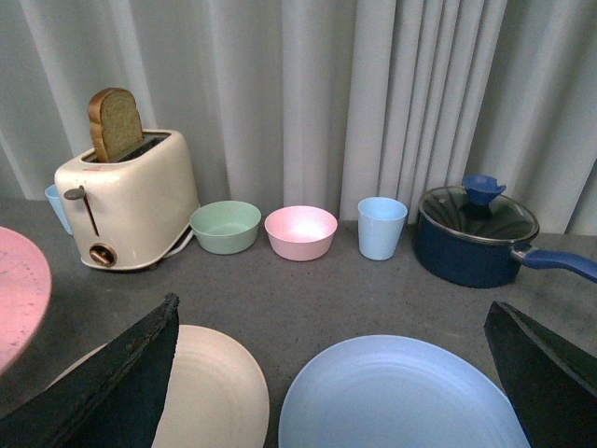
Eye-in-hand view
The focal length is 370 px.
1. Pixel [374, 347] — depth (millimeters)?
around 414 millimeters
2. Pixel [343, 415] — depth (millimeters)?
around 360 millimeters
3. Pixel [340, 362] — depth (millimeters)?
around 400 millimeters
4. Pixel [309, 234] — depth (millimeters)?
around 632 millimeters
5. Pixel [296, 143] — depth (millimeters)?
around 604 millimeters
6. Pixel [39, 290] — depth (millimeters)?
around 346 millimeters
